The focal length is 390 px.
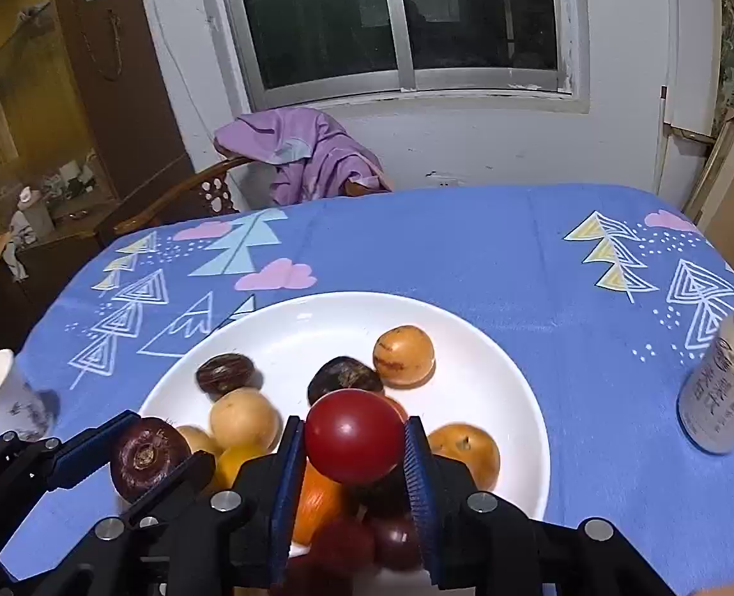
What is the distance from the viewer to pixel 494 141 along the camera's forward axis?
3.767 feet

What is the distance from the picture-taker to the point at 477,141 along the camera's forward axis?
3.802 ft

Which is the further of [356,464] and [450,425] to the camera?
[450,425]

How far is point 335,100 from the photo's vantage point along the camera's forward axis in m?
1.239

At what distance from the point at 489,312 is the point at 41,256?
1.299m

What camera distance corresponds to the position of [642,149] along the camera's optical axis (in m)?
1.034

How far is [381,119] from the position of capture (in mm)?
1168

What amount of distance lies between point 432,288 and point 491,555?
293mm

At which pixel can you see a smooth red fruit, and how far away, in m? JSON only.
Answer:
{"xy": [354, 436], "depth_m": 0.106}

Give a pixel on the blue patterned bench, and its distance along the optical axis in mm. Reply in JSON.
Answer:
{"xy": [481, 251], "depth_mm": 375}

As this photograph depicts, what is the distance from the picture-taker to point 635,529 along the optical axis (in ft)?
0.516

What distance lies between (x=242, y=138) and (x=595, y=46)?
1099mm

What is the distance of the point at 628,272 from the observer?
323 millimetres

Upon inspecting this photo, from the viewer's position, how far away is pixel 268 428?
0.734 ft

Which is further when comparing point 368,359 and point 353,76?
point 353,76

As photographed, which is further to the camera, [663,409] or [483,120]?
[483,120]

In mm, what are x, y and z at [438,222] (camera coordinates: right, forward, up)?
(78, 422, 83)

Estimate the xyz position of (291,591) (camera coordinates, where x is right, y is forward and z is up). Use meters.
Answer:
(-0.032, 0.133, -0.126)

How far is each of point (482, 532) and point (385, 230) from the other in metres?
0.375
